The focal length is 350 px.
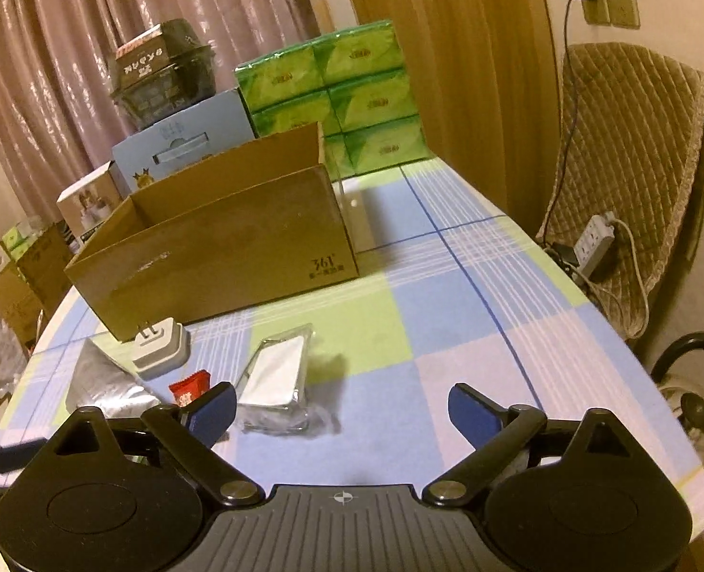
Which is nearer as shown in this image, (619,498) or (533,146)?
(619,498)

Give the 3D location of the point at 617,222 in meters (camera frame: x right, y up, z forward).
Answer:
(0.552, 0.138, 0.586)

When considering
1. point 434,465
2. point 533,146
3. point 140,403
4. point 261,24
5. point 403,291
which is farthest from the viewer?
point 261,24

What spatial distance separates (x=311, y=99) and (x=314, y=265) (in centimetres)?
32.1

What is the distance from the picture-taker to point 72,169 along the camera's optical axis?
130.2 centimetres

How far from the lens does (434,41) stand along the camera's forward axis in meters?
0.65

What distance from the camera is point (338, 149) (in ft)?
1.87

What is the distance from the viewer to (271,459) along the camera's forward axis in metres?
0.23

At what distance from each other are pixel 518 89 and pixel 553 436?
0.94 m

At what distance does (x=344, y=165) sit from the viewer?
1.937ft

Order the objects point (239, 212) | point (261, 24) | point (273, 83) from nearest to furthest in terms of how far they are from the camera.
point (239, 212) → point (273, 83) → point (261, 24)

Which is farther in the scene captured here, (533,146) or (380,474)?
(533,146)

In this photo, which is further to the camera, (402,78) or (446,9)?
(446,9)

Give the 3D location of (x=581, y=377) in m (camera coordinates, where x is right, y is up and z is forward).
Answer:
(0.167, -0.064, 0.215)

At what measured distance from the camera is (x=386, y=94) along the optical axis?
1.692 feet

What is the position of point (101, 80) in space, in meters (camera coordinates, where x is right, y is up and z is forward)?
(-1.135, 0.968, 1.134)

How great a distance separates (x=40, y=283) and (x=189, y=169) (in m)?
1.05

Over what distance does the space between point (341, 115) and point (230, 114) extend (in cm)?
18.7

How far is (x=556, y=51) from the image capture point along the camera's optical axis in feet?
2.19

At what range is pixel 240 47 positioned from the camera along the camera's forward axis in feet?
4.06

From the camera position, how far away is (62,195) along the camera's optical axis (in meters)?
0.54

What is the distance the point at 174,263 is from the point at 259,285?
9.6cm

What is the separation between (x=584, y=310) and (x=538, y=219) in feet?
2.73
